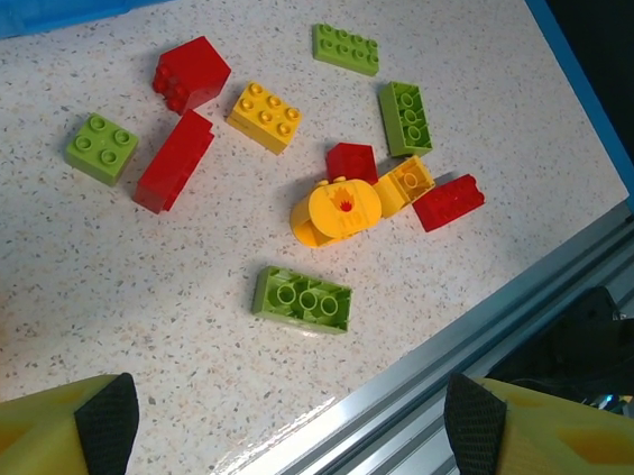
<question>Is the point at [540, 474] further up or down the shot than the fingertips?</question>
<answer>The point at [540, 474] is further down in the shot.</answer>
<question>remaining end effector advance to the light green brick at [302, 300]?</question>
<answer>7.2 in more.</answer>
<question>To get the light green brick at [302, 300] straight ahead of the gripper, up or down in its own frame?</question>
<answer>You'd move down.</answer>
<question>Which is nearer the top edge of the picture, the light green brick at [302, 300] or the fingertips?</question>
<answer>The light green brick at [302, 300] is nearer the top of the picture than the fingertips.</answer>
